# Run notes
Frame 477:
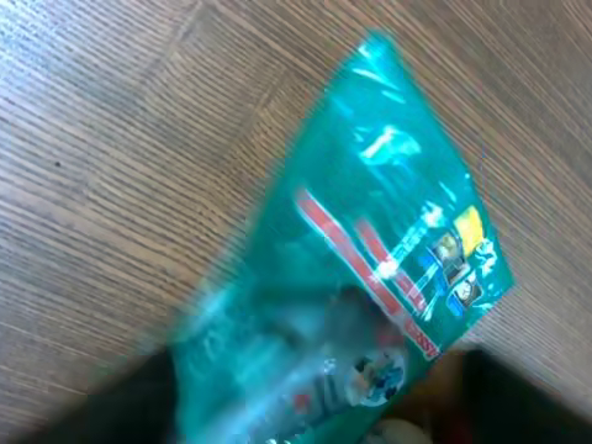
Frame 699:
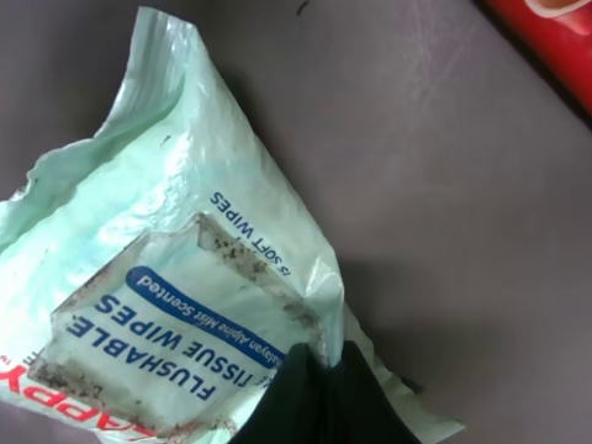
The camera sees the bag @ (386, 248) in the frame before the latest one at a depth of 16cm.
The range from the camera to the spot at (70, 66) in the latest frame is 9cm.
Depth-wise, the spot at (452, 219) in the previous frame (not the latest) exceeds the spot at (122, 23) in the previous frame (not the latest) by 3cm.
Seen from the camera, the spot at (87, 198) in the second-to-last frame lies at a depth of 15cm.
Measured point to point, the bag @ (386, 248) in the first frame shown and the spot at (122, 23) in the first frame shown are 13cm apart.
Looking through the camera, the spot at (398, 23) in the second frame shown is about 8cm away.
